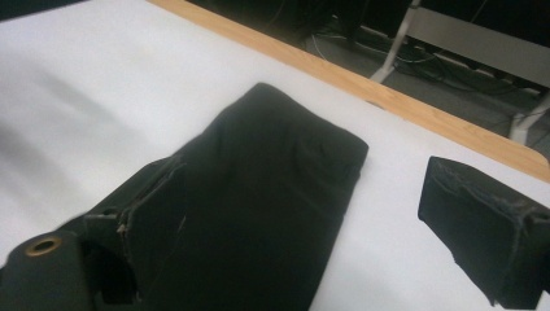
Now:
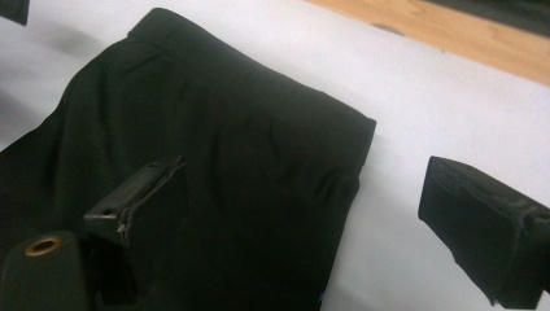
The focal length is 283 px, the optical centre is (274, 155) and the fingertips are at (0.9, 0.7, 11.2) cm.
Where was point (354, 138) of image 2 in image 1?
[357, 148]
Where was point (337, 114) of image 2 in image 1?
[352, 139]
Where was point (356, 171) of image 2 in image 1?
[360, 166]
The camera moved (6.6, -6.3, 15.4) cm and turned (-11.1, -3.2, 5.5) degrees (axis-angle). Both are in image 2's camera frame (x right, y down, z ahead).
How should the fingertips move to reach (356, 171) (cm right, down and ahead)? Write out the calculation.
Same point in image 1: (360, 166)
Lens distortion: small
Without the rotation = (360, 166) rotated by (11.1, 3.2, -5.5) degrees = (377, 101)
Parallax in y = 101 - 171 = -70 px
Pixels from centre = 101 - 155 = -54 px
Depth = (focal length * move down - pixels from centre * move ahead) / parallax = (283 * (-6.3) - (-54) * 15.4) / (-70) = (-1782.9 - (-831.6)) / (-70) = -951.3 / (-70) = 13.6 cm
Right of the camera = (x - centre x) * depth / focal length = (356 - 274) * 13.6 / 283 = 3.9 cm
Down from the camera = (y - centre y) * depth / focal length = (171 - 155) * 13.6 / 283 = 0.8 cm
Offset = (right, down, depth) - fingertips = (3.9, 0.8, 13.6) - (0.9, 0.7, 11.2) = (3.0, 0.1, 2.4) cm
Between the fingers? no
